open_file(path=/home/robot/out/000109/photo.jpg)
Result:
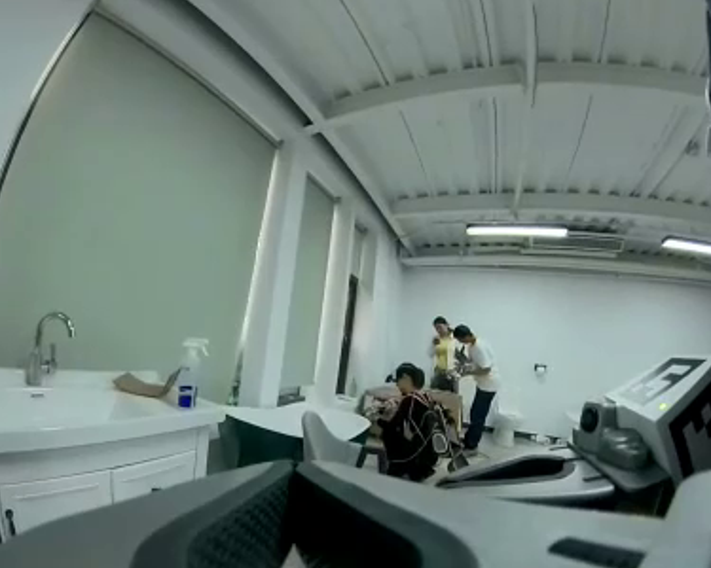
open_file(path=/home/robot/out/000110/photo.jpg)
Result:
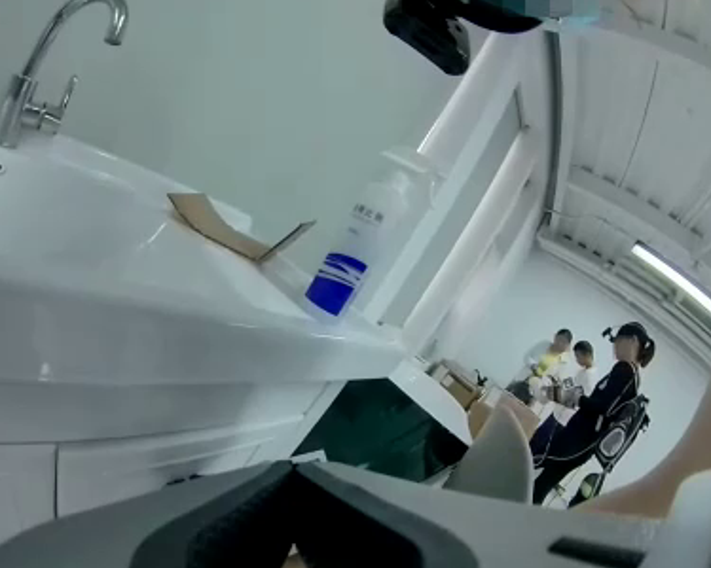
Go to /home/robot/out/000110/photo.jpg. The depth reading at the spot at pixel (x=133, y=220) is 0.36 m.
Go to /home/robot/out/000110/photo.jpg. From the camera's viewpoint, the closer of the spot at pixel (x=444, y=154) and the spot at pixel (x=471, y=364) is the spot at pixel (x=444, y=154).
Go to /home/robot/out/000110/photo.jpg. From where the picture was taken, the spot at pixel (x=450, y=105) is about 1.39 m away.
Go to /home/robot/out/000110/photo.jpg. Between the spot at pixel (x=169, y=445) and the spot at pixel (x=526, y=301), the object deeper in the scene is the spot at pixel (x=526, y=301).
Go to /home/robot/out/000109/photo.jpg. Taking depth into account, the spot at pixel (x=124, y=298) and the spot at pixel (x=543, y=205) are 3.83 m apart.
